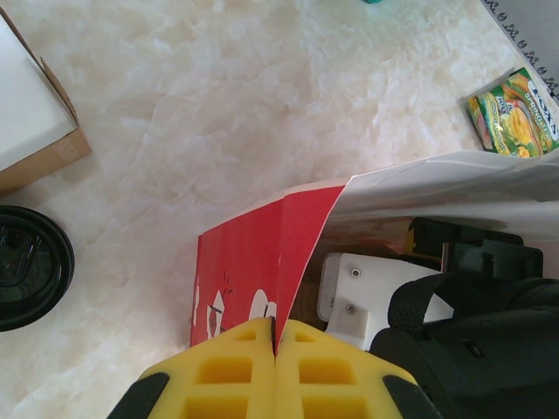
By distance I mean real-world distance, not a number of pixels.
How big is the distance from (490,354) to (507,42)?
600 mm

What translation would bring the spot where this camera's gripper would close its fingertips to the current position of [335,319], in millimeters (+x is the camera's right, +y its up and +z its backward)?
(35, -28, -104)

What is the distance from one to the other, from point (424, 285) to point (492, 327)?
0.029m

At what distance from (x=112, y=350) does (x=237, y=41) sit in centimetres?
32.4

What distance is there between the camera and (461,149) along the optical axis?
457mm

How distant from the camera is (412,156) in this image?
42.7 cm

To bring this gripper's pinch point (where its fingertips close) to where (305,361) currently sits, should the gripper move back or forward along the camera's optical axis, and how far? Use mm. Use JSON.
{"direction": "back", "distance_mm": 22}

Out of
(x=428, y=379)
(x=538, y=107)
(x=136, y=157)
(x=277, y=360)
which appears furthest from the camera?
(x=538, y=107)

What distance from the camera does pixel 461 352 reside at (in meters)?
0.097

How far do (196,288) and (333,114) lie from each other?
24.4 centimetres

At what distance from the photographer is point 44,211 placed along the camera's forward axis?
0.283 m

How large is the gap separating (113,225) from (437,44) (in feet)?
1.541

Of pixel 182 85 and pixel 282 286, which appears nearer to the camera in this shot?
pixel 282 286

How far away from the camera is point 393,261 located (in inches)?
7.77

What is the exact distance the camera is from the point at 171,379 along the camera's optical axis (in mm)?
63

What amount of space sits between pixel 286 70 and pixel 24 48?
0.791 ft

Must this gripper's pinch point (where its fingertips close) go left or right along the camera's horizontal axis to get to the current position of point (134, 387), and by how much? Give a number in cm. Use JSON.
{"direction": "left", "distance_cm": 2.5}

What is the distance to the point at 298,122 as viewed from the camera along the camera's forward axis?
1.238ft

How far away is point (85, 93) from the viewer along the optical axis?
0.306 meters

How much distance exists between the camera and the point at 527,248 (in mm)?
200

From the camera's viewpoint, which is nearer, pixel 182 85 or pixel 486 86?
pixel 182 85

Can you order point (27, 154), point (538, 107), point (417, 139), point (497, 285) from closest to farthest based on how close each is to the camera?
point (497, 285)
point (27, 154)
point (417, 139)
point (538, 107)

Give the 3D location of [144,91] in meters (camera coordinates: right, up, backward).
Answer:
(-0.123, 0.115, -0.325)

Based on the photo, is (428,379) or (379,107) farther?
(379,107)

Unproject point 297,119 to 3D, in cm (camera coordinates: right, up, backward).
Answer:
(2.6, 10.2, -37.8)

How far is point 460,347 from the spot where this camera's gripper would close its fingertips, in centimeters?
5.4

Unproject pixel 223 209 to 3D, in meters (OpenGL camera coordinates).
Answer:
(-0.049, 0.002, -0.336)
